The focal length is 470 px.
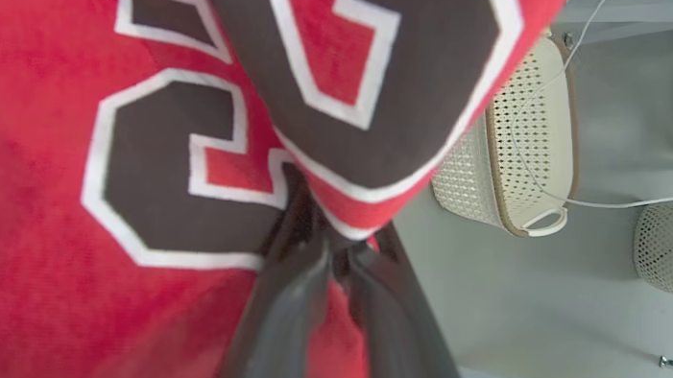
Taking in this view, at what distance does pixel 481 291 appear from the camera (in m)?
0.999

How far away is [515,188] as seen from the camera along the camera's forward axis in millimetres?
796

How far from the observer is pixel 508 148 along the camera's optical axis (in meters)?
0.790

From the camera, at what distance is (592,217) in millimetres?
1294

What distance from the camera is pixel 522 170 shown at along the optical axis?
796 mm

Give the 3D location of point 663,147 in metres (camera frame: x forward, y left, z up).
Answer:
(1.484, -1.022, 0.131)

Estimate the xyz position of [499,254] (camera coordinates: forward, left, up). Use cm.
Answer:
(103.2, -34.6, -13.8)

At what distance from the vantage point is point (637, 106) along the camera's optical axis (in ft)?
4.452

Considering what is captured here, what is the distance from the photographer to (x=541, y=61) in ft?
2.494

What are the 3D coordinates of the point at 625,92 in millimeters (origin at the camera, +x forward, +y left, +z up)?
(1309, -803, 269)

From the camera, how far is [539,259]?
1136 mm

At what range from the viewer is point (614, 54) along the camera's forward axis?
1261mm
